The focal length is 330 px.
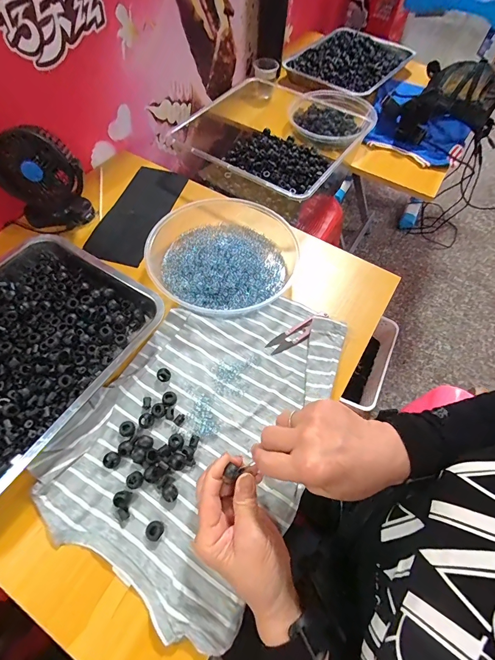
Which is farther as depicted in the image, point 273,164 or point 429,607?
point 273,164

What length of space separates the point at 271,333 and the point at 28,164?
0.427m

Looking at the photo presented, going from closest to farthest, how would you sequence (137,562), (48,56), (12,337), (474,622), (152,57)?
(474,622)
(137,562)
(12,337)
(48,56)
(152,57)

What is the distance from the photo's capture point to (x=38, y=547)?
1.106 feet

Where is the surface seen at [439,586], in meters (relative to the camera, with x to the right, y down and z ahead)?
(0.136, 0.182, 0.237)

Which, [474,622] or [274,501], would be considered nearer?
[474,622]

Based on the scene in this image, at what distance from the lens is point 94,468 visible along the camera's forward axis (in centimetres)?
36.9

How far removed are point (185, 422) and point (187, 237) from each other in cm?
30.6

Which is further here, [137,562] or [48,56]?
[48,56]

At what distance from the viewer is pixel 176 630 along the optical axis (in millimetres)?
300

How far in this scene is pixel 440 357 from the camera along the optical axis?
109.1 cm

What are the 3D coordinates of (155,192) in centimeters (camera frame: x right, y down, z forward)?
(-17.1, -25.7, 62.1)

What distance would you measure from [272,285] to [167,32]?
57.6 centimetres

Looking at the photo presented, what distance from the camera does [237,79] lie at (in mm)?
918

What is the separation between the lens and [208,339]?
0.461 meters

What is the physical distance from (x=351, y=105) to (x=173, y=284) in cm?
71.4

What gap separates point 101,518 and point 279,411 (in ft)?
0.739

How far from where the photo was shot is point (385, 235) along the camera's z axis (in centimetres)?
135.2

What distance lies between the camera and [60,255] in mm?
505

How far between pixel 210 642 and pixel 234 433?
18.7 cm

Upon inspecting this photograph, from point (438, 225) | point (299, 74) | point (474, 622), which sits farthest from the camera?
point (438, 225)

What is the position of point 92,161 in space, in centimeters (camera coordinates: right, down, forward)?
(-30.1, -32.7, 64.6)

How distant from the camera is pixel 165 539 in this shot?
0.342m
